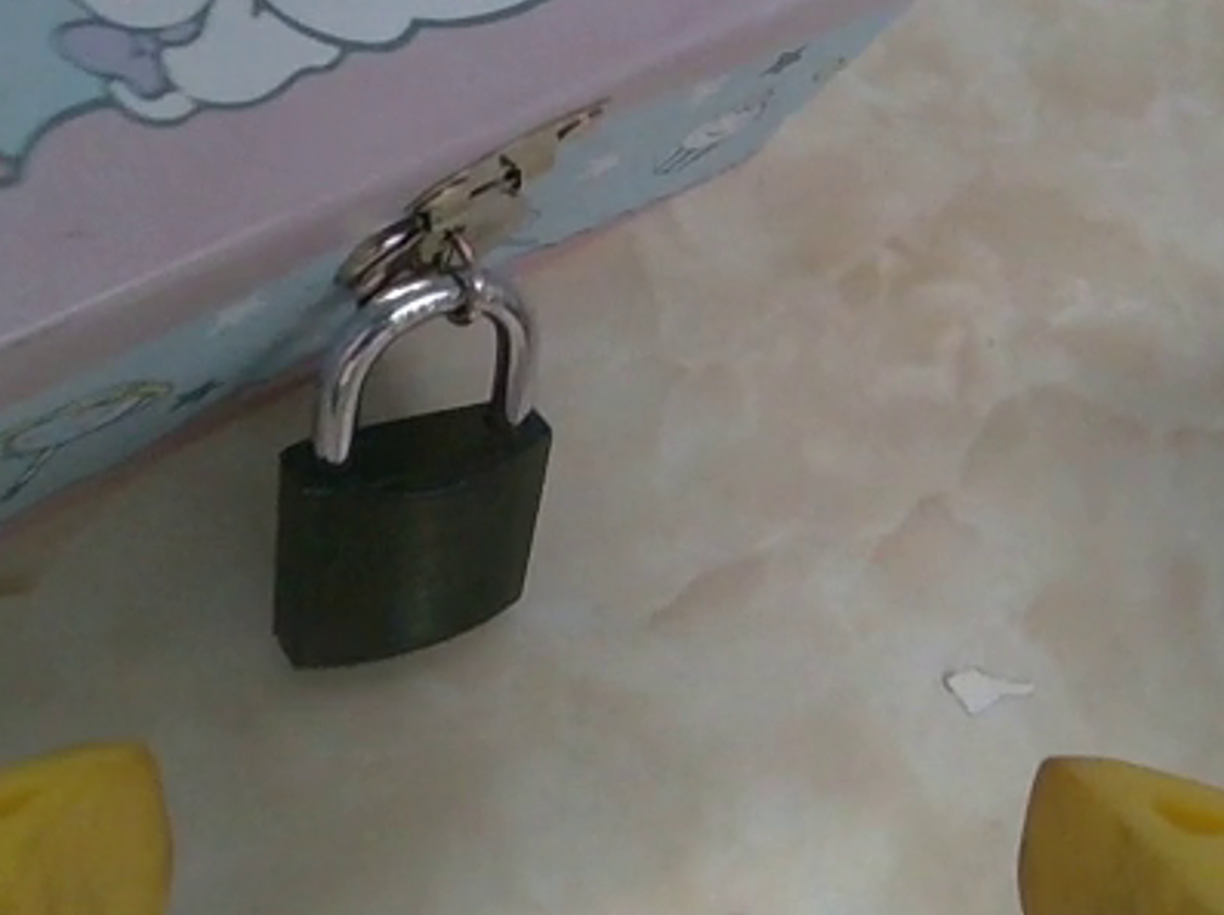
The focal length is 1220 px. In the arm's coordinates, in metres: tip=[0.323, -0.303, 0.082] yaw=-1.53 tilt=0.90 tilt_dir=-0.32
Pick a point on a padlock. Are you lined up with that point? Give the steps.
Padlock: at (408, 528)
Going straight down, the gripper lands at: (384, 819)
Error right in the image ≈ -0.007 m
Error up in the image ≈ 0.031 m
Image right, in the arm's axes = (cos(yaw), sin(yaw)) = (cos(-1.53), sin(-1.53)) = (0.041, -0.999)
Image up, in the arm's axes = (-sin(yaw), cos(yaw)) = (0.999, 0.041)
Move = error right * image right + error up * image up = -0.007 * (0.041, -0.999) + 0.031 * (0.999, 0.041) = (0.031, 0.008) m
Target = tip + move = (0.323, -0.303) + (0.031, 0.008) = (0.354, -0.295) m
Length of the move = sqrt(0.031^2 + 0.008^2) = 0.032 m
Lined up (within 0.02 m)? 0.032 >= 0.02, so no
